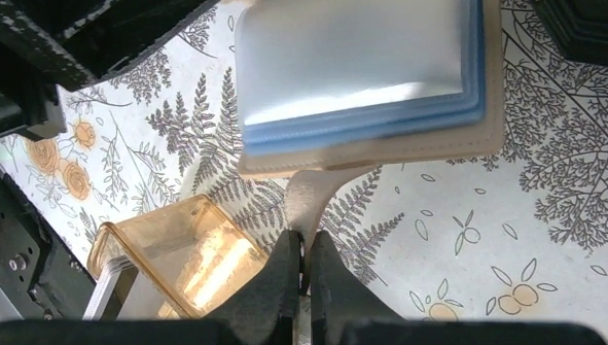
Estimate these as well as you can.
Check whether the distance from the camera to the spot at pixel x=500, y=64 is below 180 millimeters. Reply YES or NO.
YES.
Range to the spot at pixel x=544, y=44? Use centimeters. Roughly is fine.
15 centimeters.
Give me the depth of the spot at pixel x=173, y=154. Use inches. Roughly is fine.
10 inches.
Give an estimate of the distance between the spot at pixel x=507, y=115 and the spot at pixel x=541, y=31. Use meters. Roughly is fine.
0.03 meters.
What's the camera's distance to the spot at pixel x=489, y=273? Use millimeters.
182 millimeters.
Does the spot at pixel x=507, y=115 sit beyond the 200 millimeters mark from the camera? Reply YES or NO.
NO.
